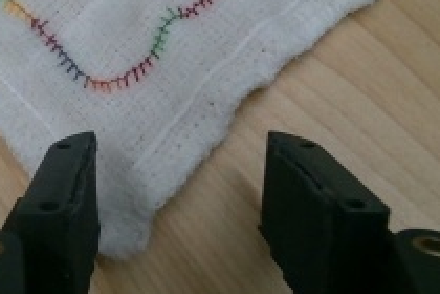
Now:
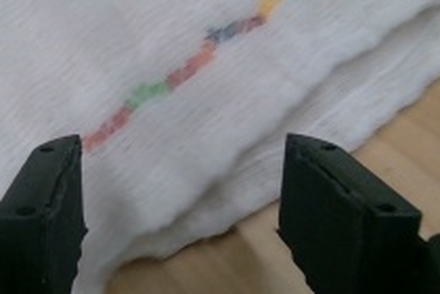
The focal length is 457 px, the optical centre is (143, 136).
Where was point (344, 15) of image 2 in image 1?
out of view
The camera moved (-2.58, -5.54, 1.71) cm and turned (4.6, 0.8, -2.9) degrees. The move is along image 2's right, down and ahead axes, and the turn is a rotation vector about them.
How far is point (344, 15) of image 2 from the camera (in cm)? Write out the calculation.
Same point in image 1: out of view, so can't triangulate
Depth by eye ≈ 15.4 cm
